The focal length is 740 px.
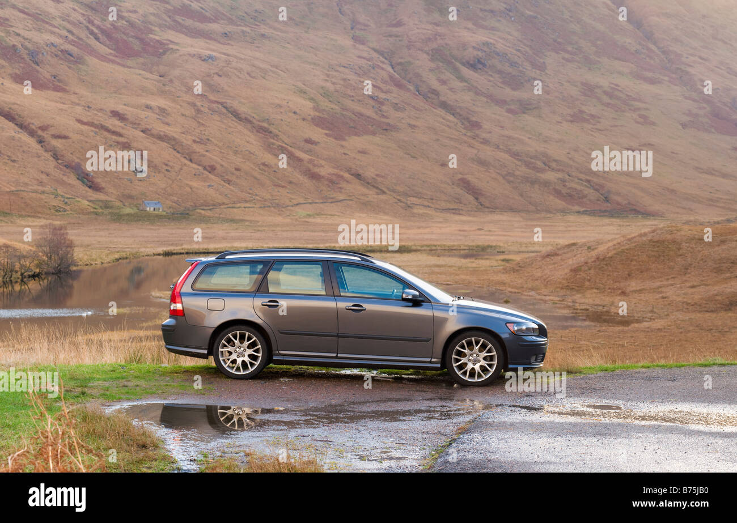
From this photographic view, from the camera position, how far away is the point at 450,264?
51656 mm

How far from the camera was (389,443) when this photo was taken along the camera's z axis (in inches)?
277

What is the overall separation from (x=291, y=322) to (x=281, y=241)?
6970 cm

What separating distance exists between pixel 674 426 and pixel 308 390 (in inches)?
177

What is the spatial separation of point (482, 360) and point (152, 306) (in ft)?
83.4

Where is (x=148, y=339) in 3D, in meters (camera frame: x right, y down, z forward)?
(-6.98, 2.47, 23.52)

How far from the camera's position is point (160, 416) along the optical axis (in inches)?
321

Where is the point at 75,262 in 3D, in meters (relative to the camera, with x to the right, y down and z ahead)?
(-20.82, 0.04, 52.66)

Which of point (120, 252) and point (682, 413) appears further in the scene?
point (120, 252)

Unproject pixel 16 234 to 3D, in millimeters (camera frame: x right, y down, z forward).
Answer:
(-35840, -2772, 75438)

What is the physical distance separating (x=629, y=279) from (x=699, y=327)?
1145 centimetres

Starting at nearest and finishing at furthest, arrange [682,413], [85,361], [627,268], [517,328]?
[682,413], [517,328], [85,361], [627,268]

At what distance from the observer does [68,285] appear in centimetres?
4219

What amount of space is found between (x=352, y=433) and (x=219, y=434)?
1322 mm

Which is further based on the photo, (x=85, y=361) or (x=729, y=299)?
(x=729, y=299)

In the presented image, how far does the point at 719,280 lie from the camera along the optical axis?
3197 cm

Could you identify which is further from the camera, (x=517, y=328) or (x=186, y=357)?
(x=186, y=357)

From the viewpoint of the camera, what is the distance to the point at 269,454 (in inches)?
252

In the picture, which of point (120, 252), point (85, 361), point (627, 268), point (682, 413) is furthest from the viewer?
point (120, 252)

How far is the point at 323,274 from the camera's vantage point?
1041 centimetres

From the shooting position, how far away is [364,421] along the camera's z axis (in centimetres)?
801

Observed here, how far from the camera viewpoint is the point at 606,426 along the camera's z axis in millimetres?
7684
